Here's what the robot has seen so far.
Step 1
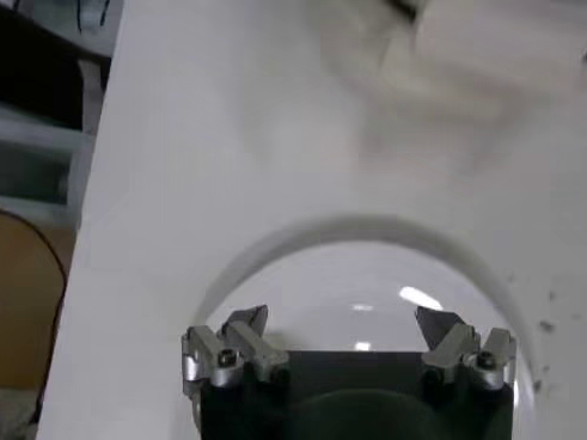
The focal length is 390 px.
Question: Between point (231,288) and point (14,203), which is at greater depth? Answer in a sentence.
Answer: From the camera's viewpoint, the farther of point (231,288) and point (14,203) is point (14,203).

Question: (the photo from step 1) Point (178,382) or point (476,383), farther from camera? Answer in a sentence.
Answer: Out of point (178,382) and point (476,383), the one further from the camera is point (178,382).

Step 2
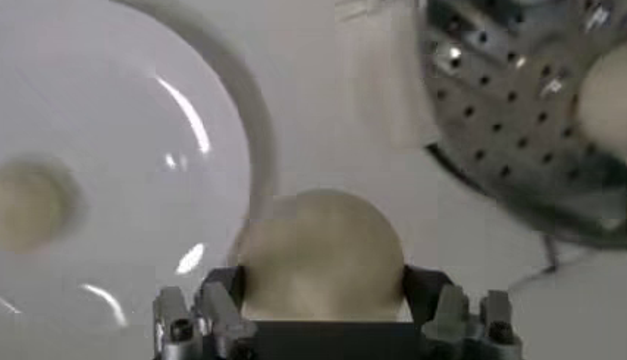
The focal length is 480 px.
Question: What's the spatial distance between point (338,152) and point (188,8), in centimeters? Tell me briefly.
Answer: The 3D distance between point (338,152) and point (188,8) comes to 19.7 cm.

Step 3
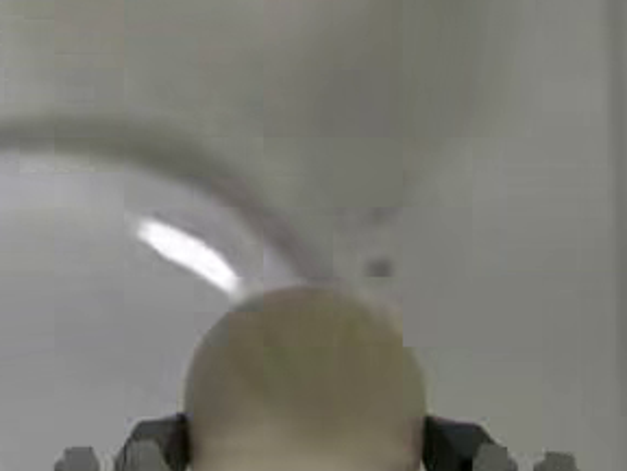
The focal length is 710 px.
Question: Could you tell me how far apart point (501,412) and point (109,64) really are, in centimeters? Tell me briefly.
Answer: The estimated distance from point (109,64) to point (501,412) is 27.4 cm.

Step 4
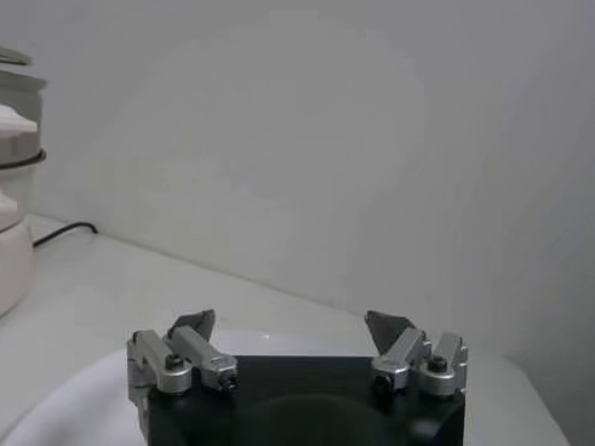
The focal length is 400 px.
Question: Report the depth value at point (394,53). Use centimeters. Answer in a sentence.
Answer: The estimated depth of point (394,53) from the camera is 45.8 cm.

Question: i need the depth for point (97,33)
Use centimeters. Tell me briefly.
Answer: Point (97,33) appears at a camera distance of 55.7 cm.

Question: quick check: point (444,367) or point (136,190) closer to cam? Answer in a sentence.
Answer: Comparing point (444,367) and point (136,190), the smaller distance from the camera belongs to point (444,367).

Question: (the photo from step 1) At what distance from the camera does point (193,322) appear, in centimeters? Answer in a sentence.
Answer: From where the picture was taken, point (193,322) is about 35.5 cm away.

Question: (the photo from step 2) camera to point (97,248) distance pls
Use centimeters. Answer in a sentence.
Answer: Relative to the camera, point (97,248) sits at a depth of 48.1 cm.

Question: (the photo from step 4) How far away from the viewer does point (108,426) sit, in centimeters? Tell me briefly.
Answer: By my estimate, point (108,426) is 25.8 cm from the camera.

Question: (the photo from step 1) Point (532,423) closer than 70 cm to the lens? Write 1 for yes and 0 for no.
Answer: 1

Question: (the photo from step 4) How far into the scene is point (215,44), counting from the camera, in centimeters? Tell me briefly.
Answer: The camera sees point (215,44) at a depth of 51.4 cm.

